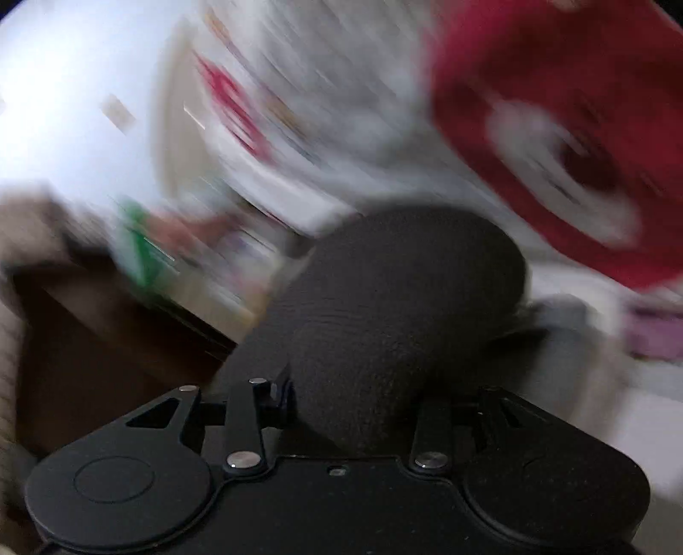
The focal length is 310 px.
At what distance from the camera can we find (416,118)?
0.699ft

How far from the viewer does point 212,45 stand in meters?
0.33

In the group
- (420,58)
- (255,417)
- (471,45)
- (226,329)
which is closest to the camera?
(255,417)

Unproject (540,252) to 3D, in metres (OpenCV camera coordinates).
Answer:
(0.175, -0.044, 0.235)

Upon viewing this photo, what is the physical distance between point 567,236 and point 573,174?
0.211ft

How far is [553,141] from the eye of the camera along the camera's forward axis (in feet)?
0.46

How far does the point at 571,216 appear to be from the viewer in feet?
0.58

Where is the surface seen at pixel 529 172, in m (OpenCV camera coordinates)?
(0.131, -0.089, 0.179)

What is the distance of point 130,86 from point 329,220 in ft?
3.28

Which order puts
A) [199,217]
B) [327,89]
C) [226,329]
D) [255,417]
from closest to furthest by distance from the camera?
[255,417]
[327,89]
[199,217]
[226,329]

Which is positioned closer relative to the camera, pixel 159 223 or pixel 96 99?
pixel 159 223

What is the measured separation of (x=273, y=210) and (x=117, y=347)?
369 millimetres

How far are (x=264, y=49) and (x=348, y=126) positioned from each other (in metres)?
0.12

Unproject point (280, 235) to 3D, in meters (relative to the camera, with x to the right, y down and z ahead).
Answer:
(-0.104, -0.125, 0.583)

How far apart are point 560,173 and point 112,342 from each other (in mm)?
596

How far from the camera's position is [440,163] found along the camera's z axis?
0.24m

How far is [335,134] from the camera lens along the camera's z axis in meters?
0.31

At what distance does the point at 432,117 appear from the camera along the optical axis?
20.0 cm

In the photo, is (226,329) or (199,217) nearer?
(199,217)

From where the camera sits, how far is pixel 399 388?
0.275 feet

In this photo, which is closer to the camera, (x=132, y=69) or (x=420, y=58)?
(x=420, y=58)

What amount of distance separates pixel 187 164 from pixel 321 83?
798 mm

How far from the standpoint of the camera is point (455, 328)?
0.09 m
